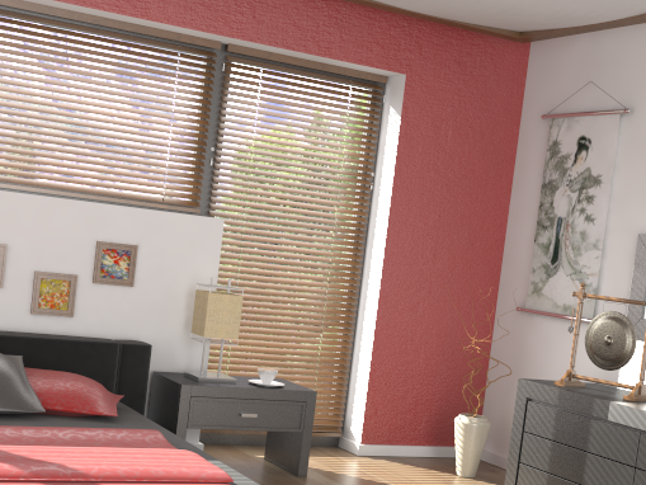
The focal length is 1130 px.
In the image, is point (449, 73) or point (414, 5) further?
point (449, 73)

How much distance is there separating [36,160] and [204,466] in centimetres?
235

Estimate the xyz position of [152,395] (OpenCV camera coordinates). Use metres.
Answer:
(-0.82, 0.74, 5.42)

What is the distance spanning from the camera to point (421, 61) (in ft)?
20.4

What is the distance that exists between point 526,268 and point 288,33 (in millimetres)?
1860

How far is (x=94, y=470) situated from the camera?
343 cm

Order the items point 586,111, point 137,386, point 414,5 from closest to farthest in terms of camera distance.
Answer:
point 137,386 < point 414,5 < point 586,111

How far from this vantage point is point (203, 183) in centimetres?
590

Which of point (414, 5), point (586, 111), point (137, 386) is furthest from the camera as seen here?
point (586, 111)

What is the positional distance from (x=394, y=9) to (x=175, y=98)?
120 cm

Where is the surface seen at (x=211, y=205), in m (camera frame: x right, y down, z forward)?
(-0.58, -0.19, 5.91)

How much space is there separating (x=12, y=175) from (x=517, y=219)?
2804 mm

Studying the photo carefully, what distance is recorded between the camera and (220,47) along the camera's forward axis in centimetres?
585

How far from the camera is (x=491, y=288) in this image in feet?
21.4

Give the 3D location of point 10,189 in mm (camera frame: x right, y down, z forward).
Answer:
(-1500, -251, 5448)

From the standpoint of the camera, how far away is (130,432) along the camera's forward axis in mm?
4146

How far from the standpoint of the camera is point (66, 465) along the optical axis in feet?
11.2

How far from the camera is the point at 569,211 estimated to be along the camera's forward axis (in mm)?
6051

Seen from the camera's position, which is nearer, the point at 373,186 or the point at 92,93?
the point at 92,93

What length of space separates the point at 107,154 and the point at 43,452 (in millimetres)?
2350

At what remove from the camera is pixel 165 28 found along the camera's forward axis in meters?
5.67

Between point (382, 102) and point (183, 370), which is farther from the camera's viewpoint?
point (382, 102)

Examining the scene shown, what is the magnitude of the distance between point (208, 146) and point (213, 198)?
0.89ft
